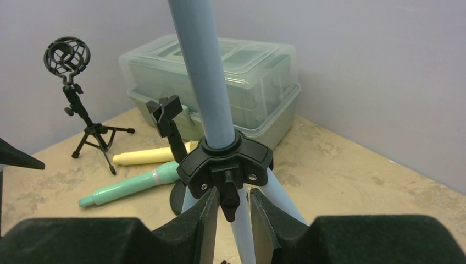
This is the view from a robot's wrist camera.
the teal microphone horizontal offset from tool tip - Left 6 inches.
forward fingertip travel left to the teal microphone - 9 inches.
